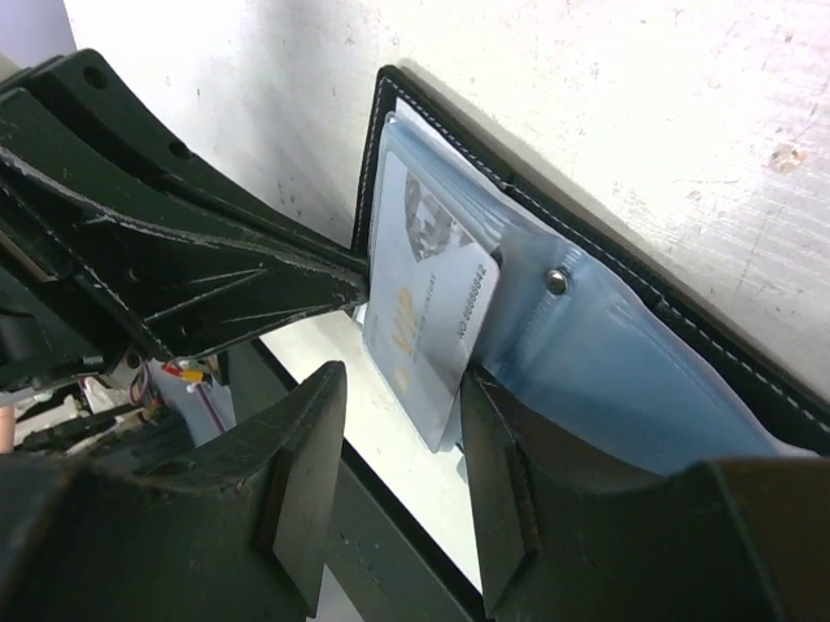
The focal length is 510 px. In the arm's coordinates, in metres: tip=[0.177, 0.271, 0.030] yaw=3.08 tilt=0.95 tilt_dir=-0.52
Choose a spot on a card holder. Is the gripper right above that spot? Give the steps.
Card holder: pixel (629, 331)
Where the gripper would land: (435, 358)
Error right in the picture: about 0.053 m
Error up in the picture: about 0.031 m
Picture right, in the arm's axes = (cos(yaw), sin(yaw)) = (cos(3.08), sin(3.08)) = (-0.998, 0.062)
Picture up, in the arm's axes = (-sin(yaw), cos(yaw)) = (-0.062, -0.998)
Move = error right * picture right + error up * picture up = 0.053 * (-0.998, 0.062) + 0.031 * (-0.062, -0.998) = (-0.055, -0.028) m
Target = tip + move = (0.177, 0.271) + (-0.055, -0.028) = (0.122, 0.243) m
Distance to move = sqrt((-0.055)^2 + (-0.028)^2) = 0.062 m
Lined up (within 0.02 m)? 0.062 >= 0.02, so no
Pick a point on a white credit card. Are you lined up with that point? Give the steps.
White credit card: pixel (433, 275)
Where the gripper would land: (435, 358)
Error right in the picture: about -0.001 m
Error up in the picture: about 0.027 m
Picture right, in the arm's axes = (cos(yaw), sin(yaw)) = (cos(3.08), sin(3.08)) = (-0.998, 0.062)
Picture up, in the arm's axes = (-sin(yaw), cos(yaw)) = (-0.062, -0.998)
Move = error right * picture right + error up * picture up = -0.001 * (-0.998, 0.062) + 0.027 * (-0.062, -0.998) = (-0.001, -0.027) m
Target = tip + move = (0.177, 0.271) + (-0.001, -0.027) = (0.176, 0.244) m
Distance to move = sqrt((-0.001)^2 + (-0.027)^2) = 0.027 m
Lined up (within 0.02 m)? 0.027 >= 0.02, so no
